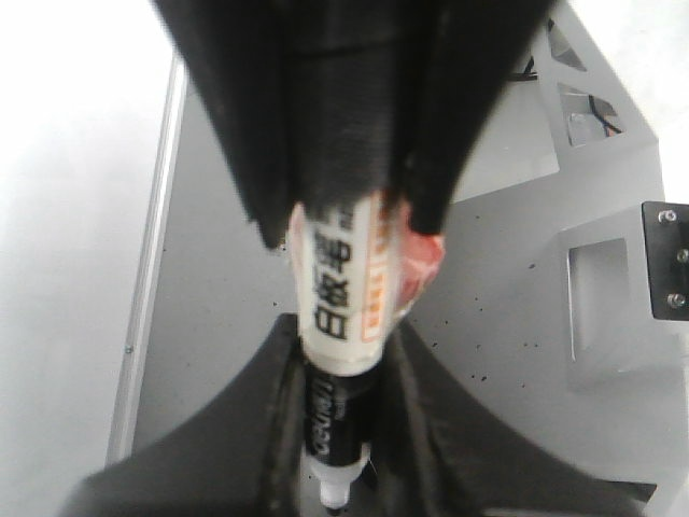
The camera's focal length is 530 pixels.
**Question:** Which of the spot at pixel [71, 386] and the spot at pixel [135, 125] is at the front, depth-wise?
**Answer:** The spot at pixel [71, 386] is nearer.

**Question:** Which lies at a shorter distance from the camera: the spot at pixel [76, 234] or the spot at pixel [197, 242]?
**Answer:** The closer one is the spot at pixel [76, 234].

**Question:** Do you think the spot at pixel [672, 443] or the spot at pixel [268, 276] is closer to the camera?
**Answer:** Closer: the spot at pixel [672, 443]

